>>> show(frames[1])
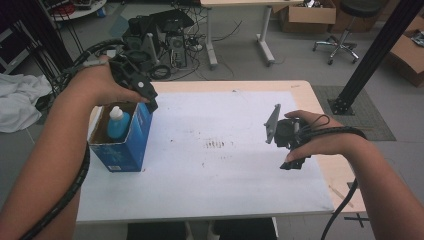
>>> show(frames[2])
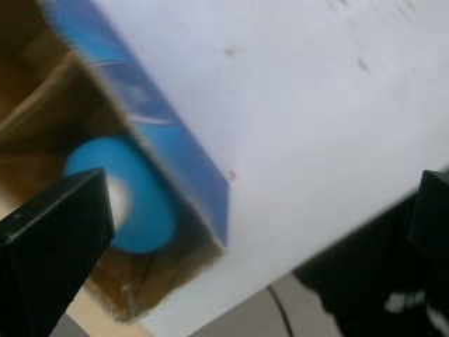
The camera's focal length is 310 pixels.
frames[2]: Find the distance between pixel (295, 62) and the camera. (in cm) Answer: Its depth is about 32.5 centimetres.
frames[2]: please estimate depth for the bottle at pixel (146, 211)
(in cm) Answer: The camera is 18.8 centimetres from the bottle at pixel (146, 211).
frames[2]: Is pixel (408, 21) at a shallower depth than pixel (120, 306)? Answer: no
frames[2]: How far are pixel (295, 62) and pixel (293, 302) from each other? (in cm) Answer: That's roughly 35.1 centimetres.
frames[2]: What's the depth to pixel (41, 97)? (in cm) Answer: Estimated at 17.9 centimetres.
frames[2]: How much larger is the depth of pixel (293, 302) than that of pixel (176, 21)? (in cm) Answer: Close to 14.8 centimetres.
